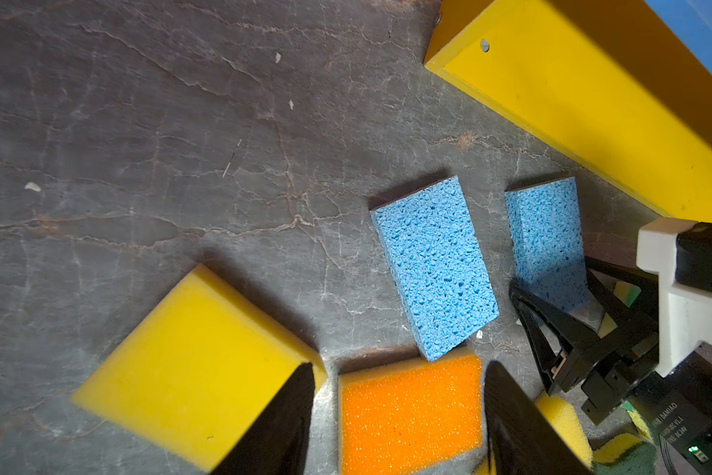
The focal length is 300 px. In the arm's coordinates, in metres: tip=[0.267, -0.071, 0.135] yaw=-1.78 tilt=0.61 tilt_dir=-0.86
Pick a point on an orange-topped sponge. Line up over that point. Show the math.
Orange-topped sponge: at (409, 408)
Going straight down, the gripper lands at: (324, 288)
Offset right in the image ≈ 0.060 m
Offset up in the image ≈ -0.084 m
Image right, in the arm's axes = (cos(yaw), sin(yaw)) = (cos(-1.78), sin(-1.78)) = (-0.208, -0.978)
Image up, in the arm's axes = (-sin(yaw), cos(yaw)) = (0.978, -0.208)
Move = offset right × image right + offset up × image up = 0.060 × (-0.208, -0.978) + (-0.084) × (0.978, -0.208) = (-0.095, -0.041) m
Goal = tip + move = (0.267, -0.071) + (-0.095, -0.041) = (0.172, -0.112) m
Distance to move = √((-0.095)² + (-0.041)²) = 0.103 m
Lined up before moving (within 0.02 m)? 0.103 ≥ 0.02, so no
